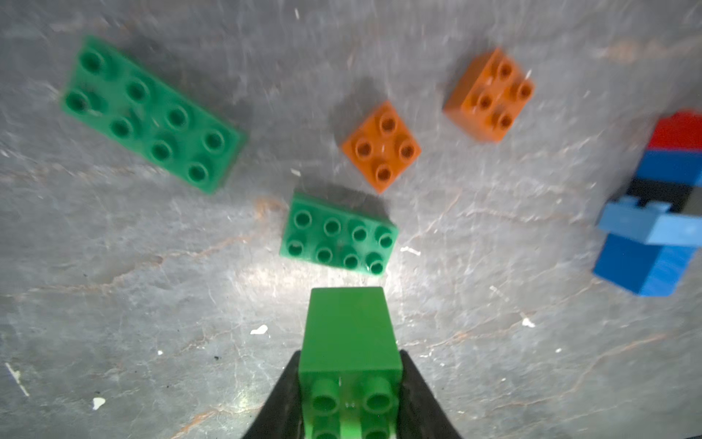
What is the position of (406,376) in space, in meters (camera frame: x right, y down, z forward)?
(0.018, 0.045, 0.077)

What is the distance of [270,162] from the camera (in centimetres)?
13.8

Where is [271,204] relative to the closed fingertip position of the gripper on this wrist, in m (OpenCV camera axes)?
(-0.046, -0.060, 0.050)

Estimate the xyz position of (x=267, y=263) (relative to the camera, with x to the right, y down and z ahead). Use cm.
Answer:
(-5.2, 2.5, 15.6)

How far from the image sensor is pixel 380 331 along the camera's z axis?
0.087 m

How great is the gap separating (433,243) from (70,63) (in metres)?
0.212

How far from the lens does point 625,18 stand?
14.8cm

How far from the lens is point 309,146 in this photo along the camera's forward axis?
139 millimetres

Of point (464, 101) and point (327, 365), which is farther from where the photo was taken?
point (464, 101)

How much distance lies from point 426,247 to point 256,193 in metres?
0.117

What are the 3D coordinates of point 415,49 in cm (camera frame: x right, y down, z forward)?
(3.6, -8.8, 13.4)

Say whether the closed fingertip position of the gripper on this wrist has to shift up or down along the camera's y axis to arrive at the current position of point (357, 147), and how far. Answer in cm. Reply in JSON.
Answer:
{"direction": "up", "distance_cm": 8.5}

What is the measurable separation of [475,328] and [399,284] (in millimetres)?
84

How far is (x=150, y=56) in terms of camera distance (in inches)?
4.55

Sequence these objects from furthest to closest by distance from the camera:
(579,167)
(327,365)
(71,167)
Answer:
(579,167) → (71,167) → (327,365)

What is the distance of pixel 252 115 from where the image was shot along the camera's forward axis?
130 mm

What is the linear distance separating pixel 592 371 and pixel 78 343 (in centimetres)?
43.4

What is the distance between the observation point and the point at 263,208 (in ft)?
0.477

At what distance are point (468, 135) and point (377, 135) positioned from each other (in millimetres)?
67

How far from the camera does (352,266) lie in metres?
0.141

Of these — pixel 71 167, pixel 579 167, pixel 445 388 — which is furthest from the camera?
pixel 445 388

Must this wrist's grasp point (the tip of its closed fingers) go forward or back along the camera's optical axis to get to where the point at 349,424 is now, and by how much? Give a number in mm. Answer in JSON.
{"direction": "back", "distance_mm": 17}

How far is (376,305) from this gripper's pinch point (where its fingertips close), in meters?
0.022

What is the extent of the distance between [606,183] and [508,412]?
21.8 cm

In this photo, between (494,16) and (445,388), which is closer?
(494,16)

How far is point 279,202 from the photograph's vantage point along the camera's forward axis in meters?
0.146

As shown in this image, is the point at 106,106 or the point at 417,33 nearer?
the point at 106,106
